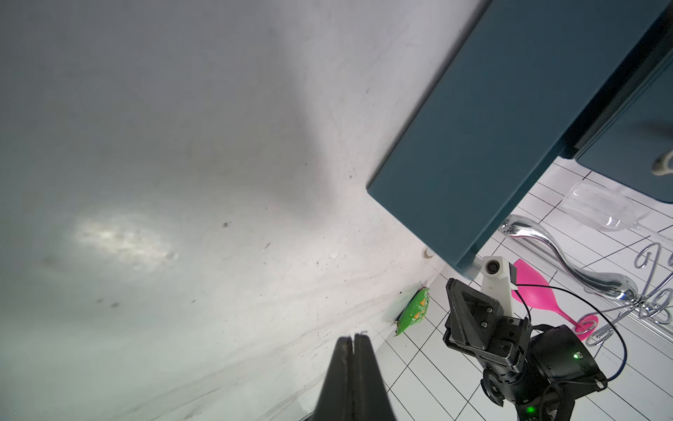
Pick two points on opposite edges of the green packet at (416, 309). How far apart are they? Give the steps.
Physical size: about 13.3 cm
Endpoints: (398, 335), (428, 292)
Size in pixels = sqrt((428 - 398)^2 + (335 - 292)^2) = 52 px
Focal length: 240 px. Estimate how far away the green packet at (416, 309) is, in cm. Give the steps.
Depth = focal length * physical size / size in pixels = 240 * 13.3 / 52 = 61.4 cm
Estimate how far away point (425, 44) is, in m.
0.105
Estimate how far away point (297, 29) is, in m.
0.063
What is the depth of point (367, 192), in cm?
13.9
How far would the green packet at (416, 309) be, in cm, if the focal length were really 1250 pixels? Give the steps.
Depth = focal length * physical size / size in pixels = 1250 * 13.3 / 52 = 319.7 cm
